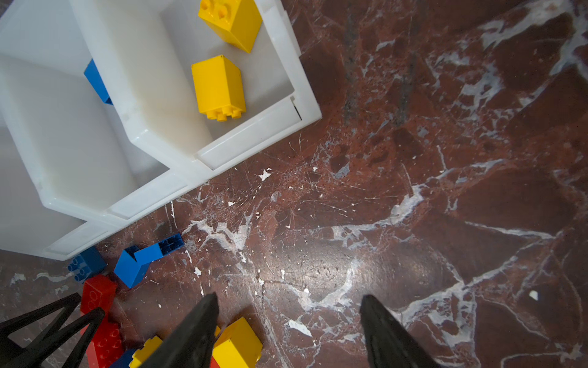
The estimated depth of the yellow brick at (237, 346) from the camera is twenty-one centimetres.
To fit around the yellow lego at (215, 73), the fingers should spread four centimetres.
Measured from the camera, the yellow lego at (215, 73) is seventeen centimetres away.
